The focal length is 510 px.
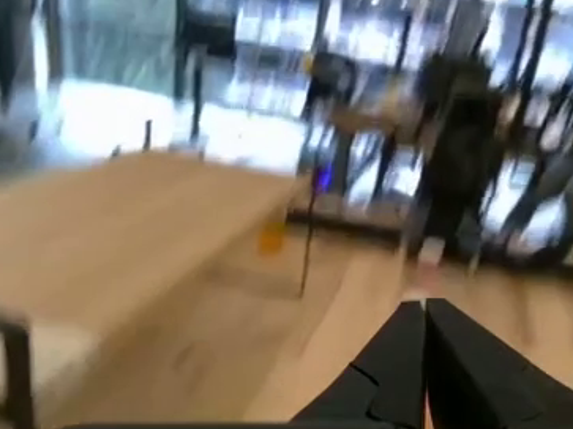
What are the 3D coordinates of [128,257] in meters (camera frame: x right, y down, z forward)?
(-0.096, 0.027, 0.336)

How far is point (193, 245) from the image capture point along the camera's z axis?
1.196 feet

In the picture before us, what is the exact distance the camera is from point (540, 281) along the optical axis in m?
0.708

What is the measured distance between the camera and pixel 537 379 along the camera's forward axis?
6.4cm

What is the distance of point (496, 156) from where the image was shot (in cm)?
55.9

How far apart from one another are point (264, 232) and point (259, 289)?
5.14 inches

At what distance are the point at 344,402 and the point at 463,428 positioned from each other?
0.069 ft

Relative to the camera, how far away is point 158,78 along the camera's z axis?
4624mm

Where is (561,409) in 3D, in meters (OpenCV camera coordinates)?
(0.032, 0.023, 0.055)

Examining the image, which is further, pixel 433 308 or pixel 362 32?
pixel 362 32

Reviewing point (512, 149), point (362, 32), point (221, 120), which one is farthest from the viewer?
point (221, 120)

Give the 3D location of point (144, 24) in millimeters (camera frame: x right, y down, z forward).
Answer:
(-1139, -1561, 4507)

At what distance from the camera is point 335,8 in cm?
387.0

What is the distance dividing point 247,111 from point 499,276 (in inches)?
150.50

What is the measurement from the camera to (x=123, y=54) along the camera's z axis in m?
4.649

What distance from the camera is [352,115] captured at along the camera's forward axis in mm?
2051

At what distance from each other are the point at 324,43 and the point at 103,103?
80.92 inches

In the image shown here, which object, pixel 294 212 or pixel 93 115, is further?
pixel 93 115

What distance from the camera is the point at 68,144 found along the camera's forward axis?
4.163m

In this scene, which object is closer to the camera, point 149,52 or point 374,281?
point 374,281

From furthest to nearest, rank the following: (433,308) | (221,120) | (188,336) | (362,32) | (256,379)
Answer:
1. (221,120)
2. (362,32)
3. (188,336)
4. (256,379)
5. (433,308)

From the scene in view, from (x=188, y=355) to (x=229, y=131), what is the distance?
157.84 inches

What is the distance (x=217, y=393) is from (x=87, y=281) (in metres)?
0.188
